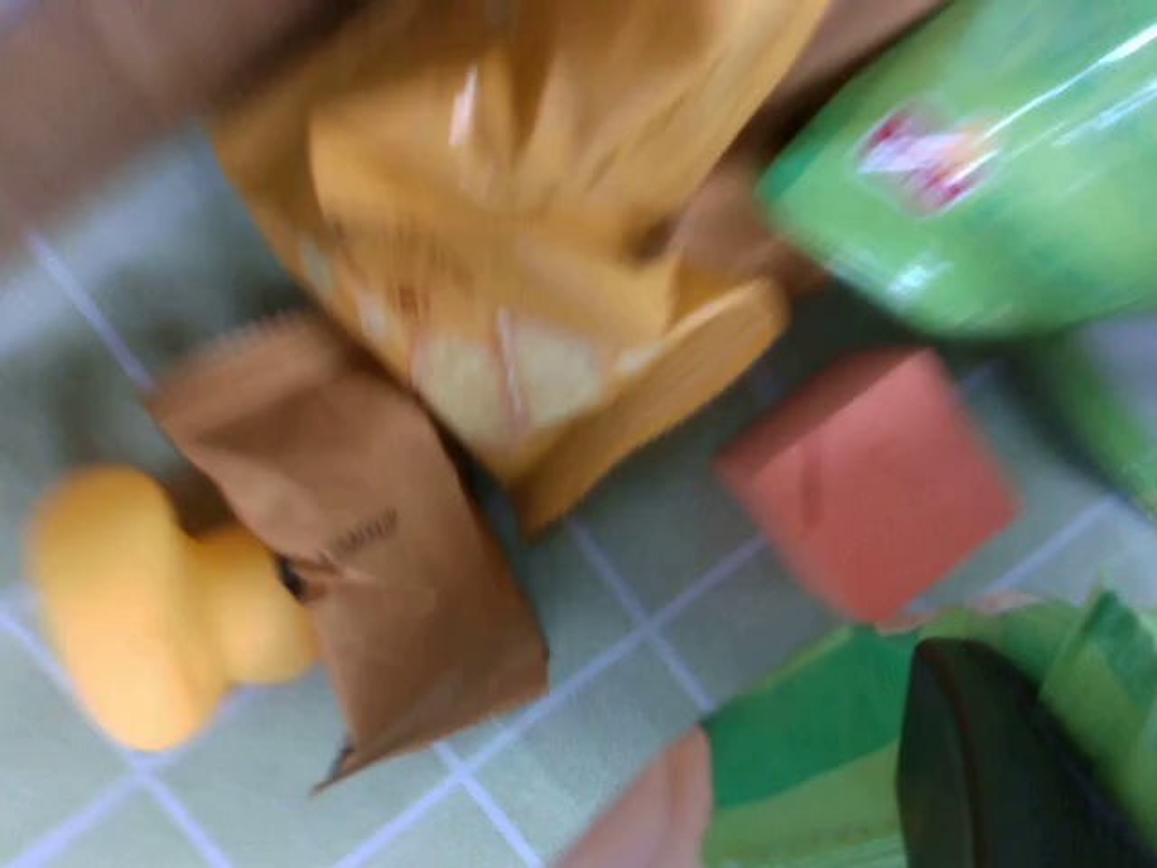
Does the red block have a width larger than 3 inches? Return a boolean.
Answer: False
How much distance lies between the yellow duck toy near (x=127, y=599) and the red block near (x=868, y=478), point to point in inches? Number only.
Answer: 5.3
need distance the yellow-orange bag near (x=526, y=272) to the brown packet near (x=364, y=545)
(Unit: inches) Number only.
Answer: 2.2
